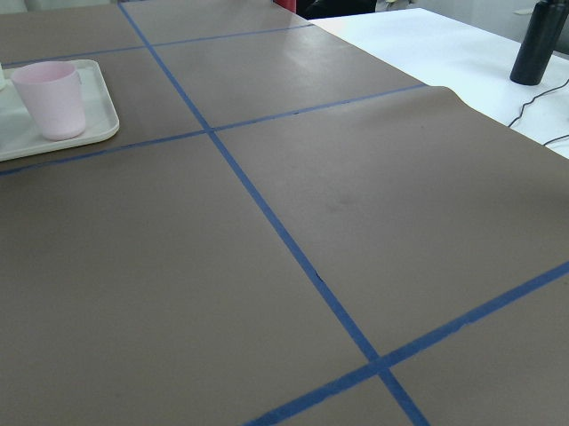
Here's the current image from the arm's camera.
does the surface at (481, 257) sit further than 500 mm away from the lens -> no
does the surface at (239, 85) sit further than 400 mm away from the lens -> yes
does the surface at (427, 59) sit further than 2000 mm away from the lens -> no
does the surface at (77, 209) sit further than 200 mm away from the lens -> yes
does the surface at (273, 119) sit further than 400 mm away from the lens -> yes
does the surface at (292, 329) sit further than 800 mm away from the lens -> no
